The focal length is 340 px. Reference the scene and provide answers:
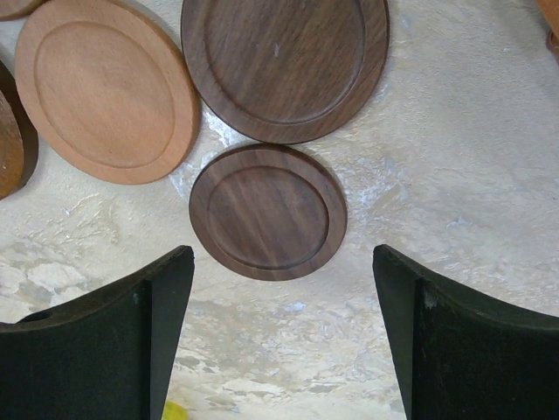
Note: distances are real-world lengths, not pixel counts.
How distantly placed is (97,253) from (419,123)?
0.702 ft

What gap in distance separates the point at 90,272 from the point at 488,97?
26.3 centimetres

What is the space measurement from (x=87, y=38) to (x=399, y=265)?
0.17 meters

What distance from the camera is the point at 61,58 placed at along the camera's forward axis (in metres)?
0.16

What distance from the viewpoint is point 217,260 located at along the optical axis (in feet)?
0.70

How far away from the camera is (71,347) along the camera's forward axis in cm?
6.5

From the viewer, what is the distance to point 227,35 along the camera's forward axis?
0.15 metres

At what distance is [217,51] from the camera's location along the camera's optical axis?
0.495ft

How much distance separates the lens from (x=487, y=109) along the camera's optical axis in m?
0.16

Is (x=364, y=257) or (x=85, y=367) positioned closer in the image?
(x=85, y=367)

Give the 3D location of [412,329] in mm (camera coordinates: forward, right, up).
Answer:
(104, 39, -35)

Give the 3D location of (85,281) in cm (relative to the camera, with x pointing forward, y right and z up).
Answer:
(24.5, -14.4, -4.8)

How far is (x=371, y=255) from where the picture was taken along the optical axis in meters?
0.21

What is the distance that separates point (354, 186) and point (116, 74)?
130 mm

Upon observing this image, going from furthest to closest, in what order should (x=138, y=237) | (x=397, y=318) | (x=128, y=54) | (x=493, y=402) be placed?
1. (x=138, y=237)
2. (x=128, y=54)
3. (x=397, y=318)
4. (x=493, y=402)

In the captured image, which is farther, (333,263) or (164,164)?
(333,263)

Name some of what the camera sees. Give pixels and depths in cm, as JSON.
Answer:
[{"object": "dark brown coaster", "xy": [268, 212], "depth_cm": 19.3}]

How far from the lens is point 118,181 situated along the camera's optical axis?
0.19 metres
